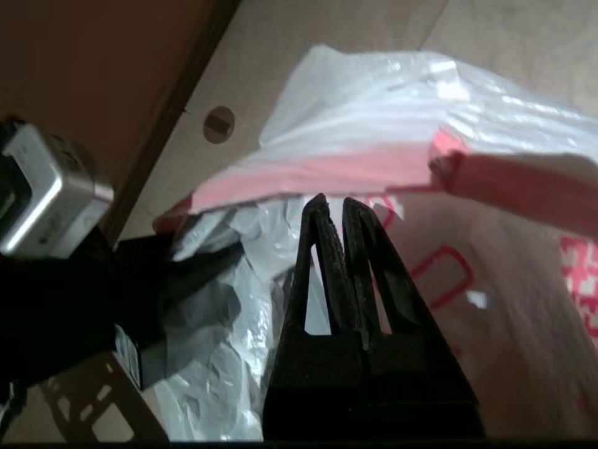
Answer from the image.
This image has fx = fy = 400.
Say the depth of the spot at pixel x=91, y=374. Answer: Roughly 70.6 cm from the viewpoint.
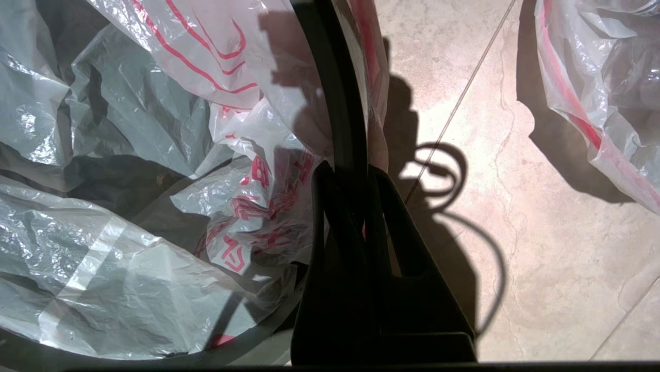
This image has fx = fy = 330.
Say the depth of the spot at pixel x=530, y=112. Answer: Roughly 37.0 cm from the viewpoint.
